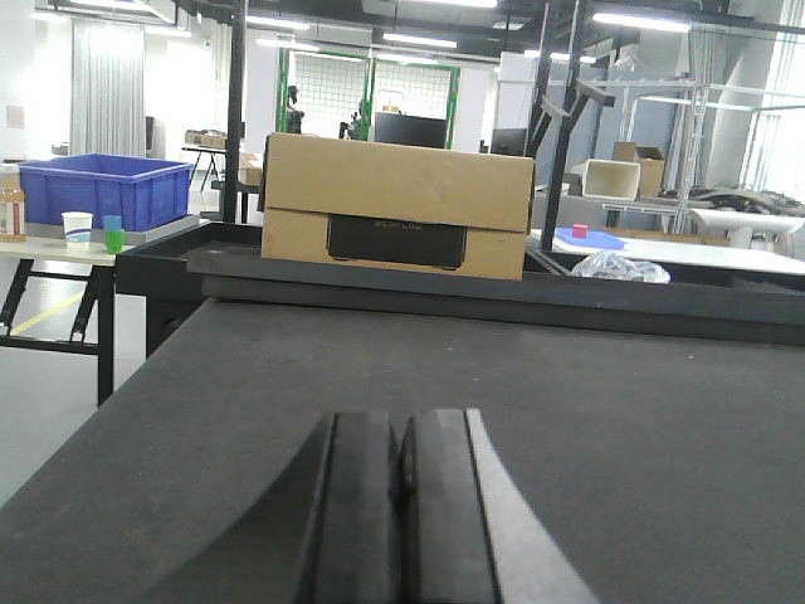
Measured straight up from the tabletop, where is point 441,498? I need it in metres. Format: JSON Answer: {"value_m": 0.255}
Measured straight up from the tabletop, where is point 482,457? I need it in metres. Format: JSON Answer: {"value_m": 0.256}
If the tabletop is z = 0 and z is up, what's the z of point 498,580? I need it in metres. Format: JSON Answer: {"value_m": 0.255}
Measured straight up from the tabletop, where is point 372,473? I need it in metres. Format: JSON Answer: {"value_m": 0.255}
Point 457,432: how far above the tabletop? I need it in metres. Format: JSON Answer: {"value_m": 0.257}
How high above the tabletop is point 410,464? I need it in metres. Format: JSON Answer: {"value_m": 0.256}
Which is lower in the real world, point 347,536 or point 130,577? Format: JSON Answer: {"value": "point 130,577"}
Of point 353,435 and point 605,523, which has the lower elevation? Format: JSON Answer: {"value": "point 605,523"}
